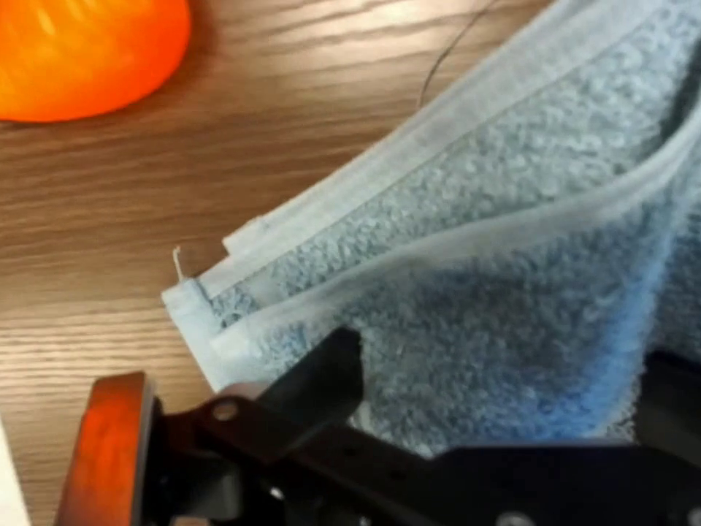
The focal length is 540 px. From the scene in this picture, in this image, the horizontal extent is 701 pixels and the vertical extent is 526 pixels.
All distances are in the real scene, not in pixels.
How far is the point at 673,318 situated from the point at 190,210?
13.1 cm

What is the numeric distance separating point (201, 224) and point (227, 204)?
1.0 cm

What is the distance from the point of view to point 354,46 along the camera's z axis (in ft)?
0.440

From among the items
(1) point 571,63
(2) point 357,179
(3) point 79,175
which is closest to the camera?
(1) point 571,63

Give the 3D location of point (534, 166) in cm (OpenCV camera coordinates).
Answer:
(4.4, -2.3, 12.5)

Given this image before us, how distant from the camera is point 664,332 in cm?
12.5

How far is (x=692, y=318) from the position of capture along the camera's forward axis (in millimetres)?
121

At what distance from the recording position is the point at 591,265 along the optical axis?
122 mm

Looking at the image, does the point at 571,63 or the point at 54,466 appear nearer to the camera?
the point at 571,63

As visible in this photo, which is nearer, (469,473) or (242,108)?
(469,473)

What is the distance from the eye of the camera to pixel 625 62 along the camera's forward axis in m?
0.114

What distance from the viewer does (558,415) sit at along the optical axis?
133mm

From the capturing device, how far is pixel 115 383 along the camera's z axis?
10.8 centimetres

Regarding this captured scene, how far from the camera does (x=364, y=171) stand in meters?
0.138

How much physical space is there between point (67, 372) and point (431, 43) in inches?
6.04

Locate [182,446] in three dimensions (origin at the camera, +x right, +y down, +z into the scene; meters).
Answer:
(-0.030, 0.033, 0.099)

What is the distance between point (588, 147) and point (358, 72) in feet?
0.194

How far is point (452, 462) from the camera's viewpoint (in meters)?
0.087

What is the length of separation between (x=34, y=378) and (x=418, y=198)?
5.68 inches

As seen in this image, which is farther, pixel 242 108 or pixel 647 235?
pixel 242 108

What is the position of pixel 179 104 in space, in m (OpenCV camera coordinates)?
(-0.046, -0.043, 0.152)

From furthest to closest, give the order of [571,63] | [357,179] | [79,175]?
1. [79,175]
2. [357,179]
3. [571,63]

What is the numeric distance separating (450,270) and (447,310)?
0.41 inches
